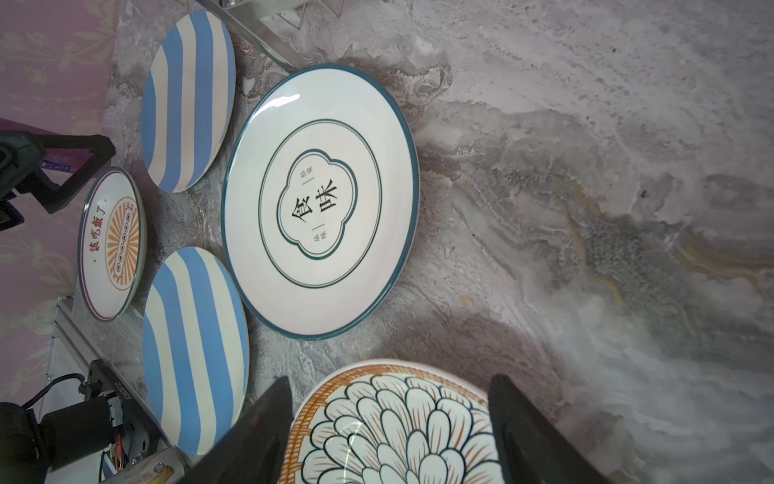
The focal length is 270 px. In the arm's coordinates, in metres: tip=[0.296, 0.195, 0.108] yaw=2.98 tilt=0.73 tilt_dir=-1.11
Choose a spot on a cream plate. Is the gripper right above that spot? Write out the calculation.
Cream plate: at (393, 422)
Going straight down, the gripper lands at: (453, 332)
Offset right in the image ≈ -0.041 m
Offset up in the image ≈ -0.059 m
Image right, in the arm's axes = (cos(yaw), sin(yaw)) = (cos(2.98), sin(2.98)) = (-0.987, 0.161)
Image up, in the arm's axes = (-sin(yaw), cos(yaw)) = (-0.161, -0.987)
Move = offset right × image right + offset up × image up = -0.041 × (-0.987, 0.161) + (-0.059) × (-0.161, -0.987) = (0.050, 0.052) m
New position = tip + move = (0.296, 0.195) + (0.050, 0.052) = (0.346, 0.247) m
Distance to move = √(0.050² + 0.052²) = 0.072 m
Lined up (within 0.02 m)? 0.072 ≥ 0.02, so no
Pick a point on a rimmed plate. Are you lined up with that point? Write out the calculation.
Rimmed plate: at (321, 190)
Going straight down, the gripper lands at: (453, 332)
Offset right in the image ≈ -0.108 m
Offset up in the image ≈ 0.101 m
Image right, in the arm's axes = (cos(yaw), sin(yaw)) = (cos(2.98), sin(2.98)) = (-0.987, 0.161)
Image up, in the arm's axes = (-sin(yaw), cos(yaw)) = (-0.161, -0.987)
Move = offset right × image right + offset up × image up = -0.108 × (-0.987, 0.161) + 0.101 × (-0.161, -0.987) = (0.090, -0.117) m
New position = tip + move = (0.296, 0.195) + (0.090, -0.117) = (0.386, 0.078) m
Distance to move = √(0.090² + (-0.117)²) = 0.148 m
Lined up (within 0.02 m)? 0.148 ≥ 0.02, so no
